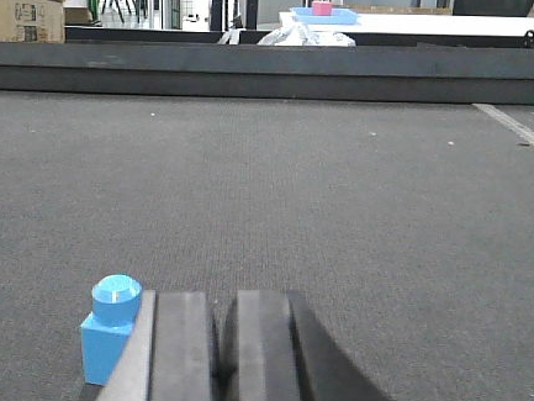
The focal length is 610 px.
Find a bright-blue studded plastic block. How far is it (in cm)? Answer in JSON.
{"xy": [110, 328], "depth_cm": 32.5}
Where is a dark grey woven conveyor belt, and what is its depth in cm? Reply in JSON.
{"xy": [381, 205], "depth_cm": 57.0}
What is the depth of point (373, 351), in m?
0.370
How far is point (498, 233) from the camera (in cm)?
51.8
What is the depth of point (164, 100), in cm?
91.8
